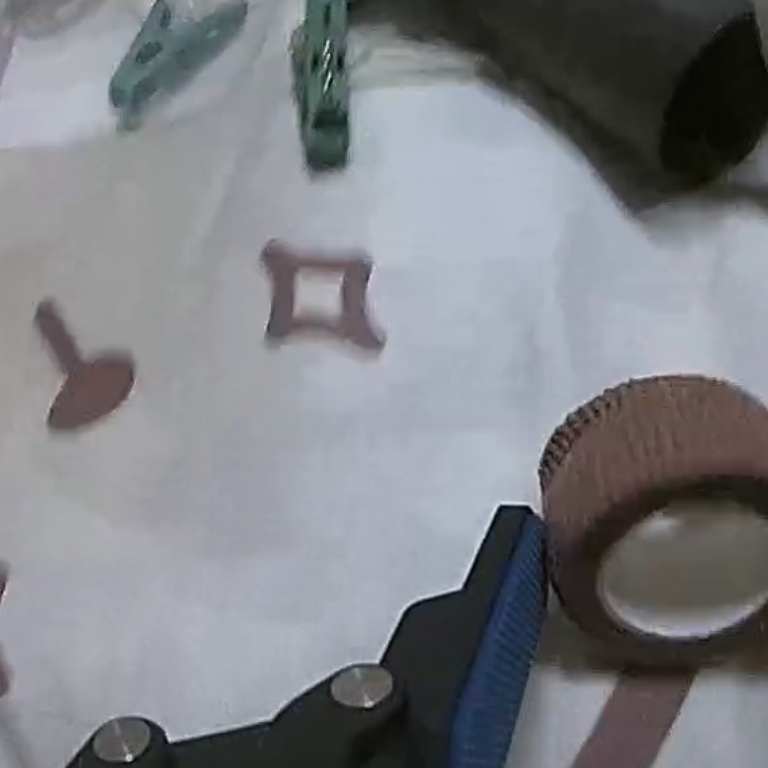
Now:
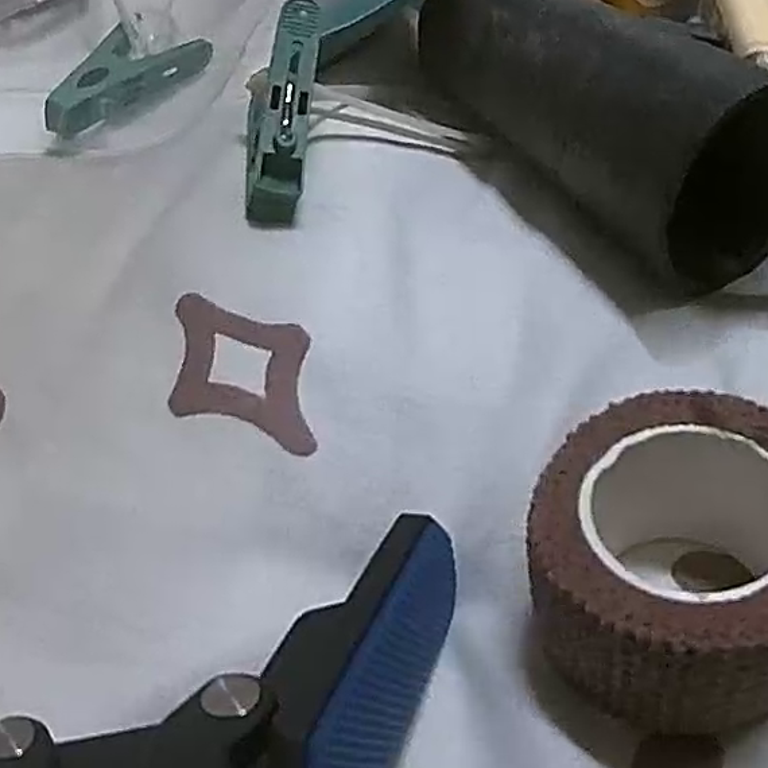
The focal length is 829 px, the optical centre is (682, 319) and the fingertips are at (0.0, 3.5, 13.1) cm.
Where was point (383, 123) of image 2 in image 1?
[412, 56]
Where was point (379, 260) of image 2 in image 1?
[421, 190]
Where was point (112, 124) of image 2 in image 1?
[170, 91]
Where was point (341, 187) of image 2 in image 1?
[383, 124]
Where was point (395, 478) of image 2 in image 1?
[455, 375]
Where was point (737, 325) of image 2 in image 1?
[728, 214]
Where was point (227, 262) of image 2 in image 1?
[295, 206]
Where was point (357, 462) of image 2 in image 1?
[424, 363]
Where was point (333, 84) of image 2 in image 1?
[364, 24]
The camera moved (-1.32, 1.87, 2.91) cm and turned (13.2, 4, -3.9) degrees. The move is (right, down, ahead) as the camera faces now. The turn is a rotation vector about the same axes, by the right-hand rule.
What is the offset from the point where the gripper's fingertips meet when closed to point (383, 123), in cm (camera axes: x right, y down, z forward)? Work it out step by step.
Match in image 1: (412, 56)
Lens distortion: too large to triangulate
Estimated depth ~ 17.5 cm
Right of the camera ~ -6.7 cm
Down from the camera ~ -4.4 cm
From the fingertips = (right, down, depth) - fingertips = (-6.7, -4.4, 17.5) - (0.0, 3.5, 13.1) = (-6.7, -7.9, 4.4) cm
Between the fingers? no
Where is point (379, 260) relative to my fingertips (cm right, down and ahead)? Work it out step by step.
Match in image 1: (421, 190)
Lens distortion: small
Without the rotation = (421, 190) rotated by (-13.2, -4, 3.9) degrees = (362, 362)
Disparity in y = 362 - 260 = 102 px
Pixels from centre = 362 - 319 = 43 px
Depth = (focal length * move down - pixels from centre * move ahead) / disparity = (829 * 1.87 - 43 * 2.91) / 102 = (1550.23 - 125.13) / 102 = 1425.1 / 102 = 14.0 cm
Right of the camera ~ -5.3 cm
Down from the camera ~ -1.0 cm
From the fingertips = (right, down, depth) - fingertips = (-5.3, -1.0, 14.0) - (0.0, 3.5, 13.1) = (-5.3, -4.5, 0.9) cm
Between the fingers? no
